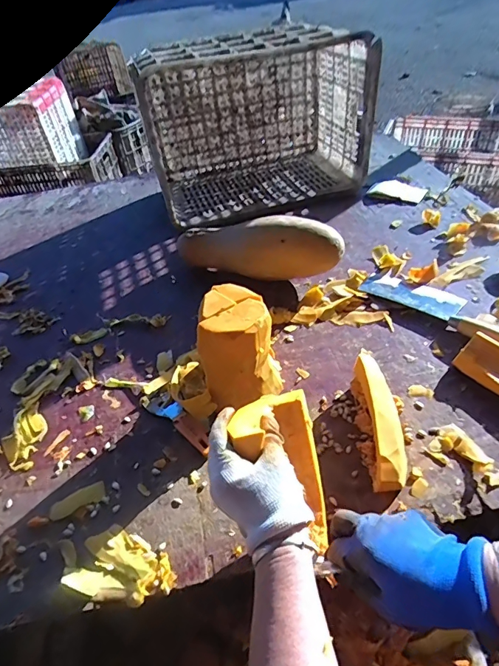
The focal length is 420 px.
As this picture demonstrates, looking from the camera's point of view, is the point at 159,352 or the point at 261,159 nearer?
the point at 159,352

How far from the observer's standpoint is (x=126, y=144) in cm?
208.9

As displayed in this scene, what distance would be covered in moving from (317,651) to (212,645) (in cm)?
35.1

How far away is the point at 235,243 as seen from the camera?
83.9 cm

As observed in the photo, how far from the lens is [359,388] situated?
611 millimetres

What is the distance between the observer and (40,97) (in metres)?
1.690

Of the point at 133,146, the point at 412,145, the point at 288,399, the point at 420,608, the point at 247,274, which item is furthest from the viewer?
the point at 133,146

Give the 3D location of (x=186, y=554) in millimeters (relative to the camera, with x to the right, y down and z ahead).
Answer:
(-75, 261, 491)

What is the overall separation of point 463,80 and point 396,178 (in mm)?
1478

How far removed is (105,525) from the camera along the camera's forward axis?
522mm

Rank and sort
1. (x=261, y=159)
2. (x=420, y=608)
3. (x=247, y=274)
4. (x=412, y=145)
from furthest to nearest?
(x=412, y=145)
(x=261, y=159)
(x=247, y=274)
(x=420, y=608)

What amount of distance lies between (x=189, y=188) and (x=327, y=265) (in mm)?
626

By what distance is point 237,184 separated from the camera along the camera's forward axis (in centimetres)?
121.8

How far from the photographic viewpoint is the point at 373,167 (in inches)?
46.98

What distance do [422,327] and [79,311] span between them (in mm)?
659

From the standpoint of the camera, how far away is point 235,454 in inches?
15.15

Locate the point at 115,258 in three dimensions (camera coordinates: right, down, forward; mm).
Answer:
(-324, -181, 1006)

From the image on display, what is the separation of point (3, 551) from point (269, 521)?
36.8cm

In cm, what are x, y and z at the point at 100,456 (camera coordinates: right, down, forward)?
(-21.5, 17.8, 59.8)

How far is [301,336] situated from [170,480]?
33.0cm

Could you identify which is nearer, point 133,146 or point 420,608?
point 420,608

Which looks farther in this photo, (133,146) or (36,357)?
(133,146)

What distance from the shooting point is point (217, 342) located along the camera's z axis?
0.530m
